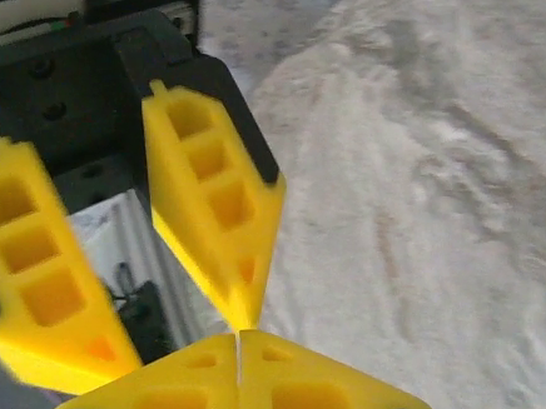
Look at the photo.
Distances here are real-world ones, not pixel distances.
The point at x=329, y=79 is how far from the point at x=4, y=237?
Answer:
0.521 m.
How far back from the lens is the point at x=329, y=79?
Answer:
0.586 m.
Taking 0.2 m as the threshold, is the point at x=203, y=185 beyond it from the camera?
Answer:
No.
From the camera's point of view, is the point at x=206, y=299 or the point at x=418, y=282 farther away?
Answer:
The point at x=206, y=299.
distance from camera to the point at x=468, y=9?
Answer:
0.499 m.
State how much farther from the camera the point at x=446, y=48 is than the point at x=4, y=237.
Answer:
0.388 m.
What's the 3D distance the point at x=446, y=48 to the point at x=206, y=299?
Answer:
0.362 m.
